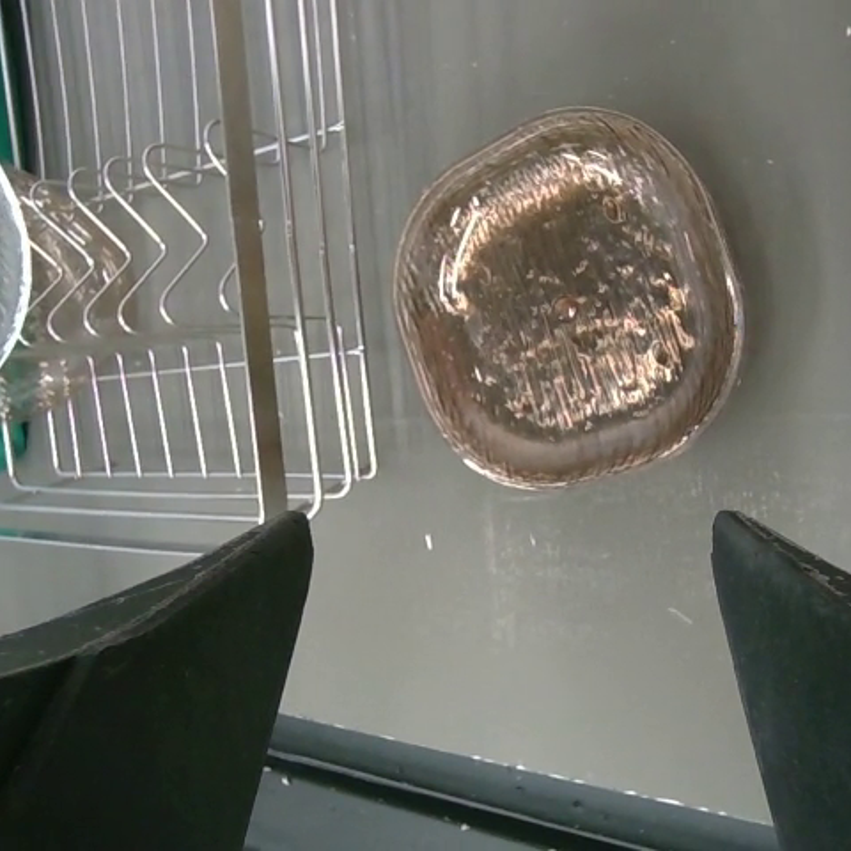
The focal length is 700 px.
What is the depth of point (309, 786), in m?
0.427
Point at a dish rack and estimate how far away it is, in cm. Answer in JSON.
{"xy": [183, 116], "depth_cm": 41.6}
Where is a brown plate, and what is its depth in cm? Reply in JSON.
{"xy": [569, 291], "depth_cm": 29.3}
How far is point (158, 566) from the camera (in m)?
0.476
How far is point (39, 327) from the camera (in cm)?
43.0
